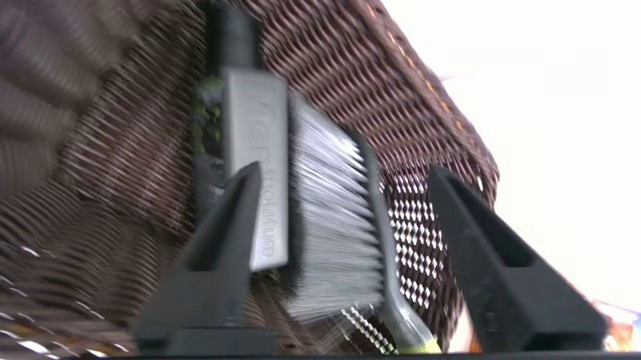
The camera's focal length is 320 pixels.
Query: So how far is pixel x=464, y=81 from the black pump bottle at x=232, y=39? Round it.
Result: Around 0.14 m, point to point.
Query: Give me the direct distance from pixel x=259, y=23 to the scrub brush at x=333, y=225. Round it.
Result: 0.12 m
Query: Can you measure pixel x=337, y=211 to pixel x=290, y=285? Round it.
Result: Estimated: 0.05 m.
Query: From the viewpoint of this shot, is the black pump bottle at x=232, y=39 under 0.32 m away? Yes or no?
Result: Yes.
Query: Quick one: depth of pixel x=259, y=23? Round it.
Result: About 0.18 m.
